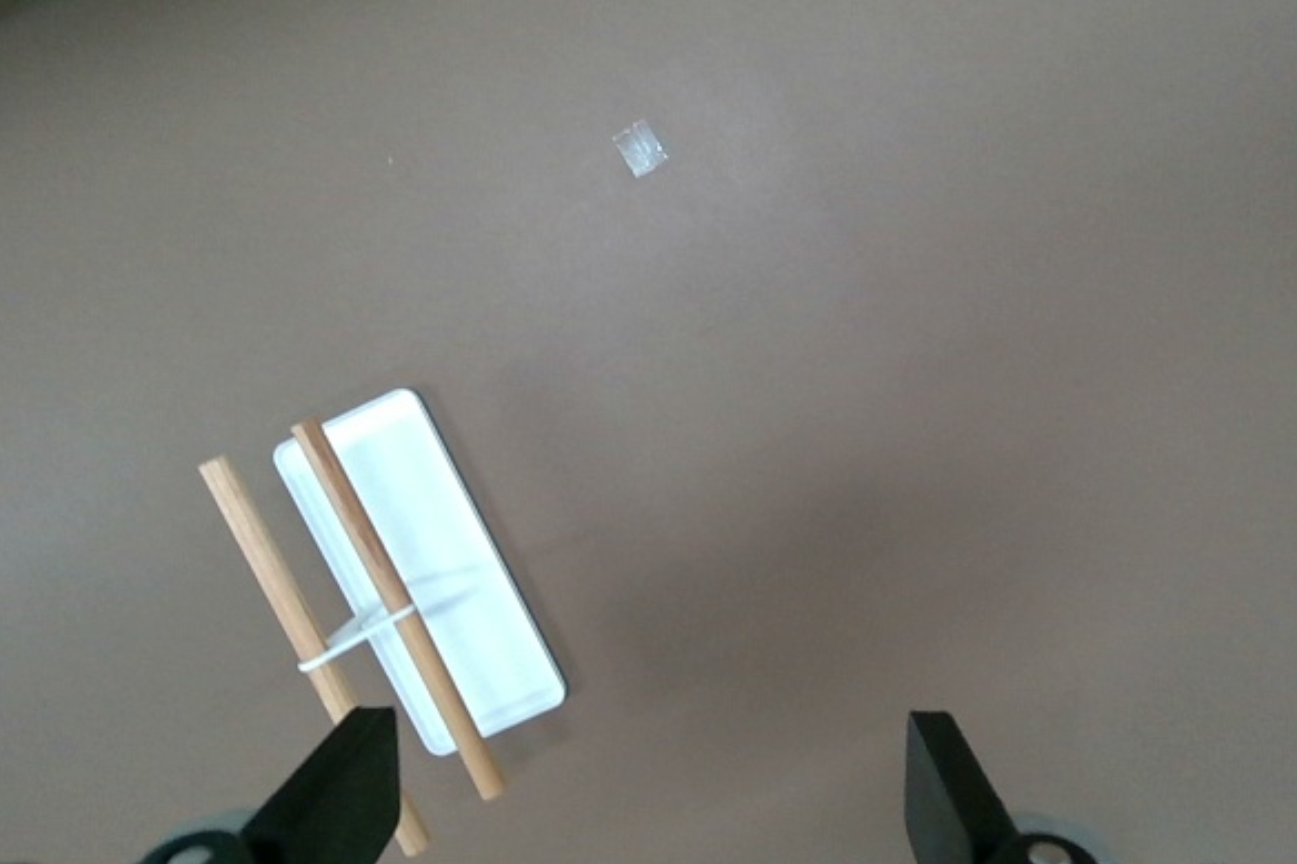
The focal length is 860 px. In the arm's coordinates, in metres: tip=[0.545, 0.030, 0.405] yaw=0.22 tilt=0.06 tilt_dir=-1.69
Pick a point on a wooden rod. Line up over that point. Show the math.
Wooden rod: pixel (247, 525)
Where the gripper would land: (708, 405)
Error right in the picture ~ -0.240 m
Error up in the picture ~ -0.039 m
Picture right, in the arm's axes = (cos(yaw), sin(yaw)) = (cos(0.22), sin(0.22)) = (0.976, 0.218)
Picture up, in the arm's axes = (-sin(yaw), cos(yaw)) = (-0.218, 0.976)
Move = error right * picture right + error up * picture up = -0.240 * (0.976, 0.218) + (-0.039) * (-0.218, 0.976) = (-0.226, -0.090) m
New position = tip + move = (0.545, 0.030) + (-0.226, -0.090) = (0.319, -0.060) m
Distance to move = sqrt((-0.226)**2 + (-0.090)**2) = 0.243 m
Lined up before the move (within 0.02 m)? 0.243 >= 0.02, so no
